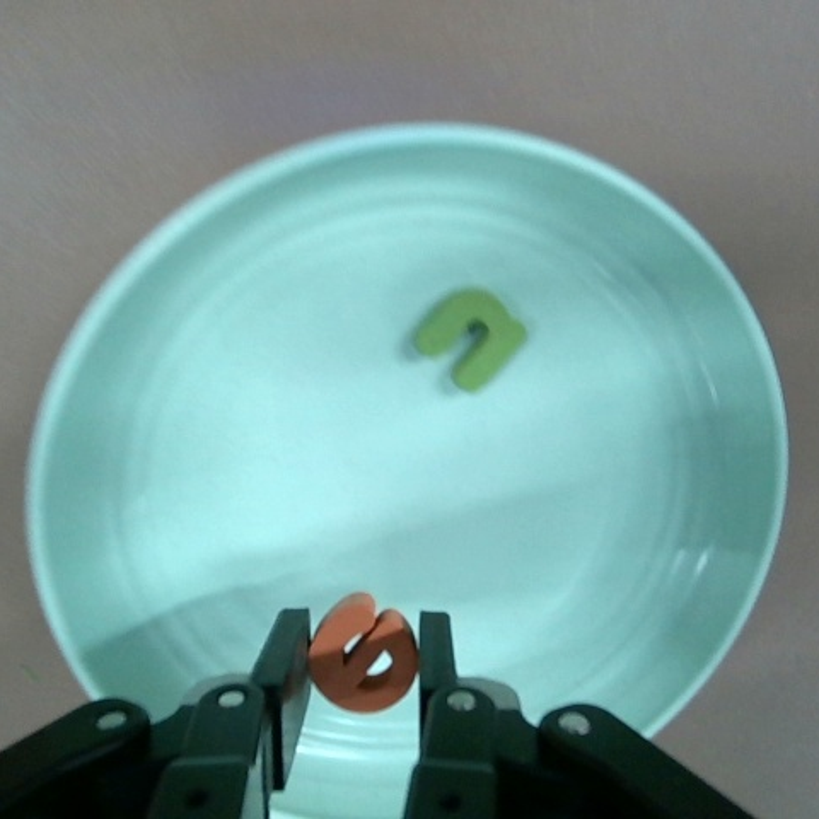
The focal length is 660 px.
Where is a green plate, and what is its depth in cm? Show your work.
Location: (253, 451)
Opposite edges: (39, 411), (786, 437)
Apparent size = √((786 - 39)² + (437 - 411)²) = 747 px
Real size ≈ 18.8 cm
Distance from the camera = focal length · real size / apparent size = 660 · 18.8 / 747 = 16.6 cm
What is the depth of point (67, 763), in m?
0.097
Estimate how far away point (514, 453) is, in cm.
19.4
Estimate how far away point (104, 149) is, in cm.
16.2
